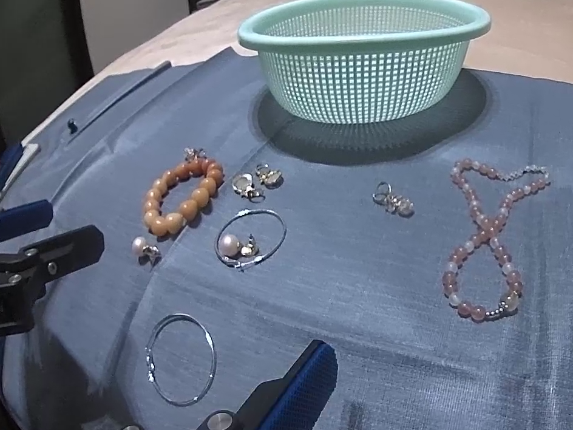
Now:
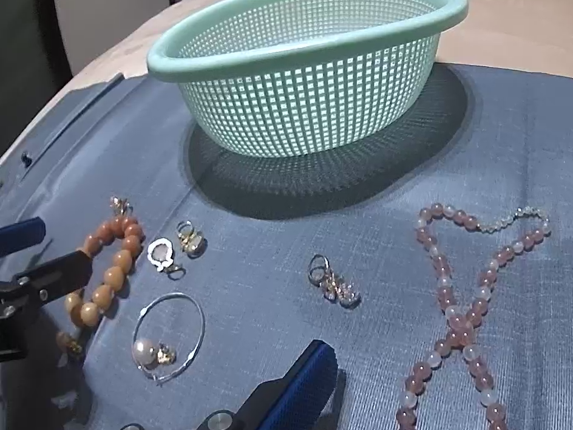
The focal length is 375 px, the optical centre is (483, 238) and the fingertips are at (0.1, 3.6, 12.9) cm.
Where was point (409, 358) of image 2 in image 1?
[451, 246]
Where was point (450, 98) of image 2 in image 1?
[472, 95]
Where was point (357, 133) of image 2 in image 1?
[401, 111]
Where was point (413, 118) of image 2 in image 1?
[444, 106]
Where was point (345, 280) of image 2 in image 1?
[403, 198]
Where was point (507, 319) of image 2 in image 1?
[519, 230]
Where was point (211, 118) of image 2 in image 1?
[290, 86]
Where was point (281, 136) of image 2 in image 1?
[343, 108]
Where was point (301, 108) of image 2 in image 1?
[360, 87]
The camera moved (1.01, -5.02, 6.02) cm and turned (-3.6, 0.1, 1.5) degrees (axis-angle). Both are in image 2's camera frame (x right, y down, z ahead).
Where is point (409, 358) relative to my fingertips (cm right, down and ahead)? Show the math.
In image 1: (451, 246)
Lens distortion: small
With the camera's turn undone = (451, 246) rotated by (3.6, -0.1, -1.5) degrees = (450, 223)
Parallax in y = 223 - 358 = -135 px
Pixels from centre = 223 - 238 = -15 px
Depth = (focal length · move down - pixels from centre · move ahead) / parallax = (375 · (-5.02) - (-15) · 6.02) / (-135) = (-1882.5 - (-90.3)) / (-135) = -1792.2 / (-135) = 13.3 cm
Right of the camera ≈ -2.7 cm
Down from the camera ≈ 4.5 cm
From the fingertips = (right, down, depth) - fingertips = (-2.7, 4.5, 13.3) - (0.1, 3.6, 12.9) = (-2.8, 0.9, 0.4) cm
Between the fingers? maybe
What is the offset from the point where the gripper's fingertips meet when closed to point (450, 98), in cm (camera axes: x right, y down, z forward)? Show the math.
In image 1: (472, 95)
Lens distortion: too large to triangulate
Depth by eye ≈ 24.8 cm
Right of the camera ≈ -2.3 cm
Down from the camera ≈ -9.7 cm
From the fingertips = (right, down, depth) - fingertips = (-2.3, -9.7, 24.8) - (0.1, 3.6, 12.9) = (-2.4, -13.3, 11.9) cm
Between the fingers? no
